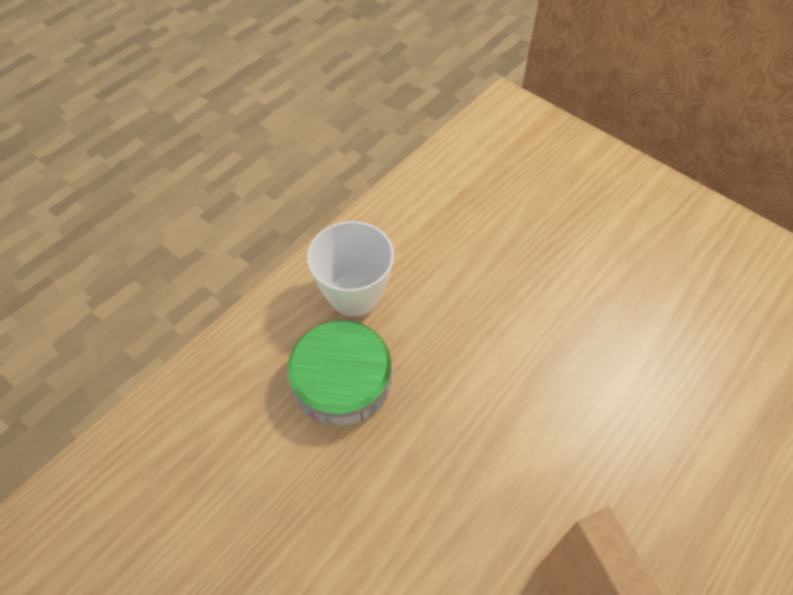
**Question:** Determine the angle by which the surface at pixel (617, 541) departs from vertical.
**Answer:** roughly 90°

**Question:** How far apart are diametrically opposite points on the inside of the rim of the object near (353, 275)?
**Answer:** roughly 70 mm

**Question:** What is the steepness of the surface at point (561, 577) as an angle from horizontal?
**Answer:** roughly 90°

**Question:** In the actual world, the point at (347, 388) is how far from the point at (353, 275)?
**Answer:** roughly 131 mm

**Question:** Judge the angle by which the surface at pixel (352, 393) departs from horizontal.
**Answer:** roughly 0°

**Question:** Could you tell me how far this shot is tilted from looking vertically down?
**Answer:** roughly 33°

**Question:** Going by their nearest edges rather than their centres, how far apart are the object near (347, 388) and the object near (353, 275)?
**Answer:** roughly 13 mm

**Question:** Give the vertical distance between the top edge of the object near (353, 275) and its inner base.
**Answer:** roughly 59 mm

